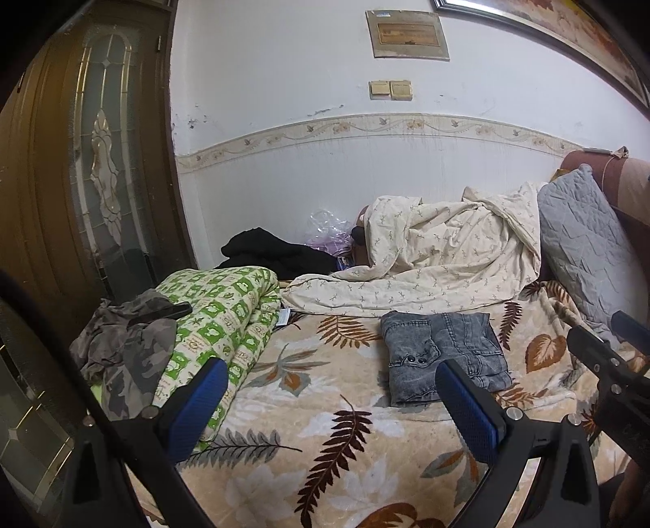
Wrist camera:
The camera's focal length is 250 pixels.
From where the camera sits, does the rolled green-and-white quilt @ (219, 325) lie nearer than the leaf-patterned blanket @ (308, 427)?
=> No.
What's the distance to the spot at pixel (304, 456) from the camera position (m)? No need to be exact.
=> 0.30 m.
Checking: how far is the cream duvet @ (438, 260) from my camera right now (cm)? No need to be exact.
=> 70 cm.
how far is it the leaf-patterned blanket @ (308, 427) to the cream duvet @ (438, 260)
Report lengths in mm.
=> 592 mm.
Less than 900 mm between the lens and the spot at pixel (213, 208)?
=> No.
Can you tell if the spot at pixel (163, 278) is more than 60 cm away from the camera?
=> Yes.
